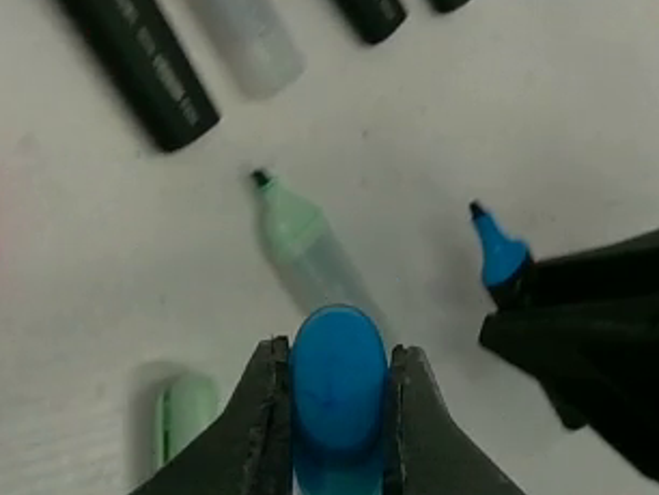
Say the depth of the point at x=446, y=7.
0.338 metres

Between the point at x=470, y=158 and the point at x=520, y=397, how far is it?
0.110 metres

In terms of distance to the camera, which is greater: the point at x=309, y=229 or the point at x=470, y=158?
the point at x=470, y=158

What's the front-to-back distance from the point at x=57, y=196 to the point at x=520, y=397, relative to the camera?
0.117 metres

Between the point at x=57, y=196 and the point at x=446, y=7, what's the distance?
0.173 metres

